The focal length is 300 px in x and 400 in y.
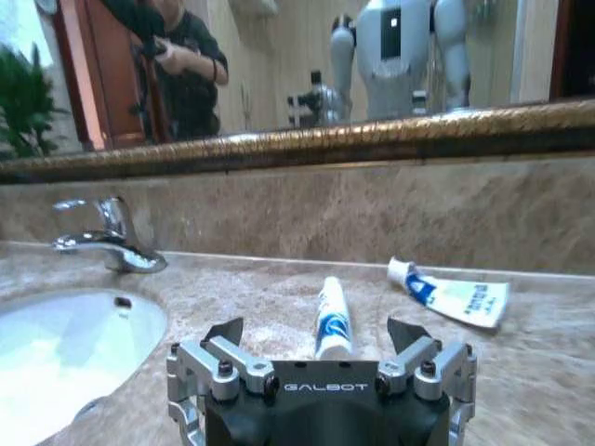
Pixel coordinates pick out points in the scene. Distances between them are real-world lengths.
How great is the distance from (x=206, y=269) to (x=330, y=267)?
23.5 cm

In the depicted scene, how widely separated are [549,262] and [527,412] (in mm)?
243

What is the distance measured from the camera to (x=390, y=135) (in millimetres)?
452

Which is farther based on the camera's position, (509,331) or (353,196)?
(353,196)

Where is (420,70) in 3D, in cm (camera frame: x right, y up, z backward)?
(45.6, 45.2, -113.5)

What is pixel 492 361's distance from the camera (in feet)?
1.009

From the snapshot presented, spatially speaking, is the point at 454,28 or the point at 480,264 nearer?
the point at 480,264

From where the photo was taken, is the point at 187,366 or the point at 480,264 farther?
the point at 480,264

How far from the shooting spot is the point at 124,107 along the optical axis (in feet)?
6.688

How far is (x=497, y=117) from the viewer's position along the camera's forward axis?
1.308 feet

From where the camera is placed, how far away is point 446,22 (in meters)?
1.071

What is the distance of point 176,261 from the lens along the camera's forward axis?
626mm

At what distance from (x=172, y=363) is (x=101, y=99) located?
2.488 meters

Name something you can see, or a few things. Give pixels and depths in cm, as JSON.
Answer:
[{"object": "packet", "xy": [456, 295], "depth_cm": 38.4}, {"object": "tube", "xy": [331, 315], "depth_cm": 33.0}]

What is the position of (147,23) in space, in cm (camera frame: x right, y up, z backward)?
(-77.6, 78.5, -152.3)

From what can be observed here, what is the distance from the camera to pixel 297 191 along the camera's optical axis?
53.4 centimetres

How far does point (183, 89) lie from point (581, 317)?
1.534 metres

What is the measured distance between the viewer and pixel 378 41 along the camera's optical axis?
113.0 cm
